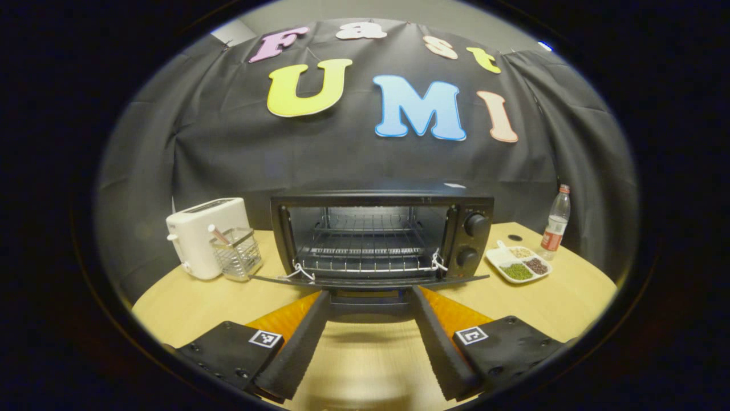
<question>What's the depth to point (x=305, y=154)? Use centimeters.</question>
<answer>57.7 centimetres.</answer>
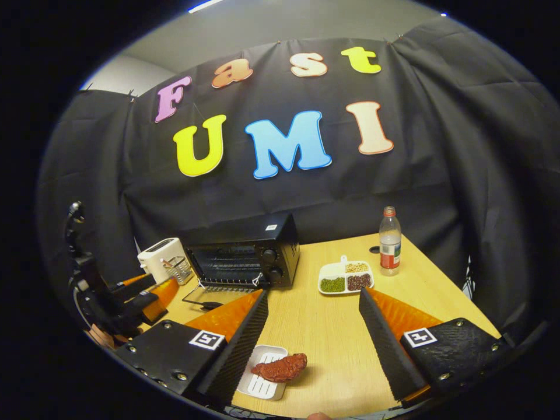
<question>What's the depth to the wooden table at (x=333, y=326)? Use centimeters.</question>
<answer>30.8 centimetres.</answer>
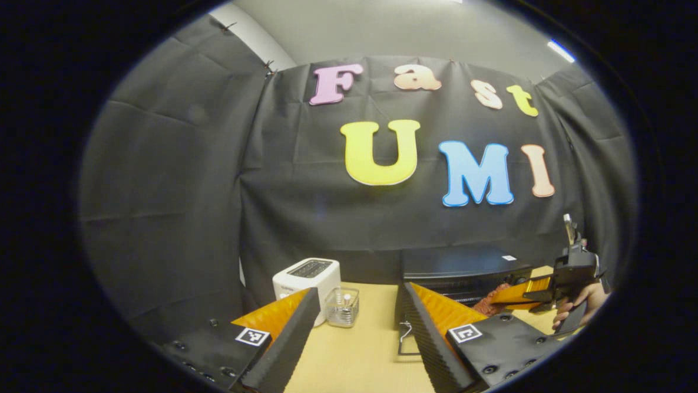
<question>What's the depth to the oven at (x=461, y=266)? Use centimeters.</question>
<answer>38.9 centimetres.</answer>
